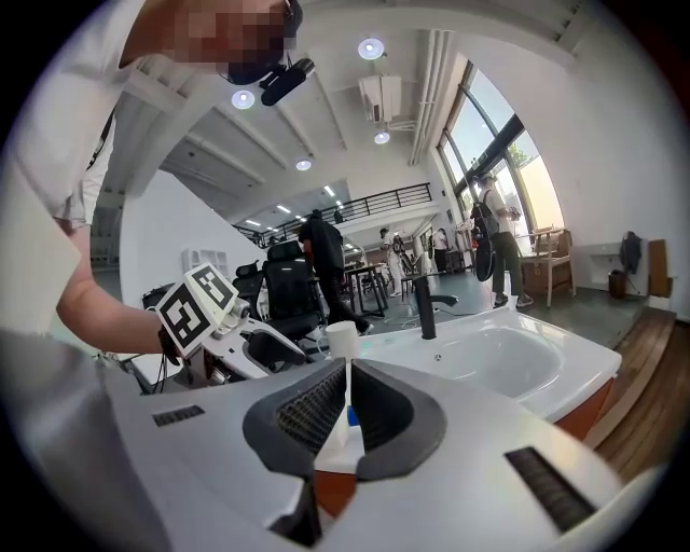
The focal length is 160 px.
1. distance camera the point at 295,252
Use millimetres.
1580 millimetres
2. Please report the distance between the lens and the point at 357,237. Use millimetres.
7194 millimetres
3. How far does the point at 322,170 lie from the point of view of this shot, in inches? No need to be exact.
254 inches
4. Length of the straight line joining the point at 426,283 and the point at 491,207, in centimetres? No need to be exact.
177 centimetres
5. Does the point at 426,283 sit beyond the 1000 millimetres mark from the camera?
No
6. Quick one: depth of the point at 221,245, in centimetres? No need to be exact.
343 centimetres
